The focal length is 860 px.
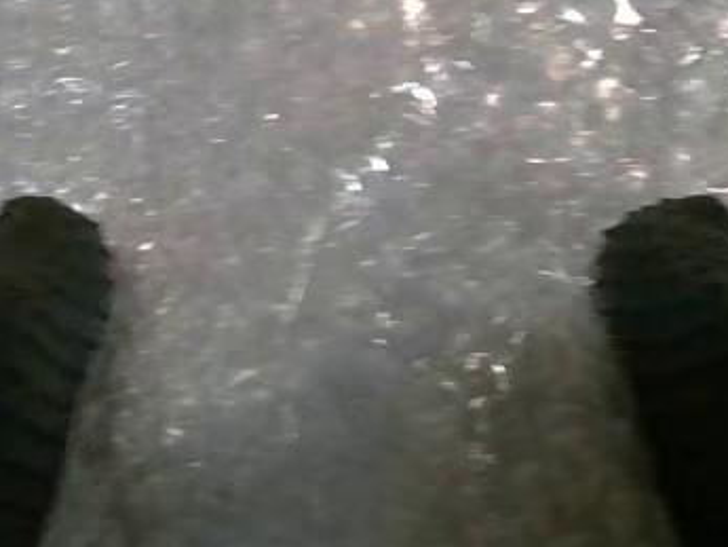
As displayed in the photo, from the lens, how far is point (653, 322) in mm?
84

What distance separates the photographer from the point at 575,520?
8.8 centimetres

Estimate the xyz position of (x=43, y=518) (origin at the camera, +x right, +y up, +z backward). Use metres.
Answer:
(-0.028, -0.021, -0.076)

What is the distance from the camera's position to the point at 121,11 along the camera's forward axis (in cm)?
11.3

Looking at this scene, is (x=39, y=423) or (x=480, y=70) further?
(x=480, y=70)

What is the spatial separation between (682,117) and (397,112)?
3.3cm

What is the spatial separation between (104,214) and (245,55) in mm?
27

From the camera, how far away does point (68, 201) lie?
105 millimetres

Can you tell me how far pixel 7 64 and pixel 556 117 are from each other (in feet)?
0.24

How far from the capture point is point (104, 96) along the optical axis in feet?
0.35

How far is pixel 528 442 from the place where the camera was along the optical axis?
92mm

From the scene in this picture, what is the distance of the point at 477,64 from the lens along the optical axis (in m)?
0.10

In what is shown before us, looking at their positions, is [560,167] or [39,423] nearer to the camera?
[39,423]

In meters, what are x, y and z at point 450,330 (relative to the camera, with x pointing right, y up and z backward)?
(0.009, -0.006, -0.096)

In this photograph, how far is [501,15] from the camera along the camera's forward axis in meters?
0.11

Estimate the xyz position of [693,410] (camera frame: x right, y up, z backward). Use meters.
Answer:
(0.028, -0.012, -0.078)

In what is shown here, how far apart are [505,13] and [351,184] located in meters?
0.03

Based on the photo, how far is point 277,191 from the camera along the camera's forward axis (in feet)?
0.33

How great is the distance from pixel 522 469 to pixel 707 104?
0.156 ft
